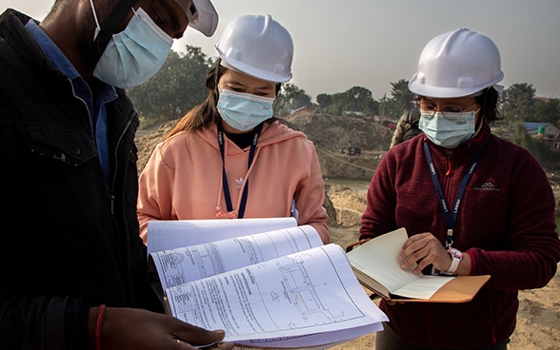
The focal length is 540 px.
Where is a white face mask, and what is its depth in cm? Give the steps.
Pixel: (133, 52)
Opposite edges: (105, 82), (159, 28)
Apparent span = sqrt((159 - 105)**2 + (82 - 28)**2) = 76 px
Actual span ~ 15.3 cm
Distance from the camera = focal length * actual span / apparent span = 540 * 15.3 / 76 = 108.7 cm
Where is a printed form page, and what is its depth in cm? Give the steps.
Pixel: (280, 299)
Opposite edges: (170, 304), (366, 295)
Apparent span = sqrt((366 - 170)**2 + (304 - 295)**2) = 196 px
Actual span ~ 35.1 cm
Distance from the camera = focal length * actual span / apparent span = 540 * 35.1 / 196 = 96.7 cm
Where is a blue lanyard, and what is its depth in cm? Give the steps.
Pixel: (459, 193)
Opposite edges: (427, 143), (448, 247)
Apparent span = sqrt((448 - 427)**2 + (247 - 143)**2) = 106 px
Actual span ~ 26.1 cm
Distance from the camera = focal length * actual span / apparent span = 540 * 26.1 / 106 = 133.0 cm
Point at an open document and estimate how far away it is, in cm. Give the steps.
Pixel: (402, 281)
Opposite edges: (347, 253), (472, 295)
Apparent span = sqrt((472 - 347)**2 + (295 - 253)**2) = 132 px
Actual span ~ 29.2 cm
Distance from the camera = focal length * actual span / apparent span = 540 * 29.2 / 132 = 119.5 cm
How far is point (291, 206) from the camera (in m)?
1.453
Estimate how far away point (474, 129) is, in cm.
136.4
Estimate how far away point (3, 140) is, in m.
0.822
